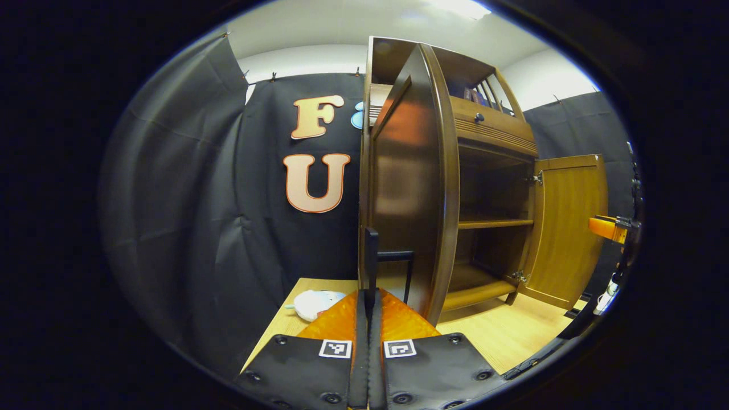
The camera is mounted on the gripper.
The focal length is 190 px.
**Report the depth value at the spot at pixel (302, 98). (in cm)**
Somewhere near 82.3 cm.

**Please report the distance between the lens and the spot at pixel (506, 262). (in cm)**
50.5 cm.

**Which of the two, the spot at pixel (357, 216) or the spot at pixel (433, 200), is further from the camera?**
The spot at pixel (357, 216), I'd say.

**What distance separates the spot at pixel (293, 86) from the spot at pixel (428, 180)? (in cm)**
Somewhere around 117.6 cm.

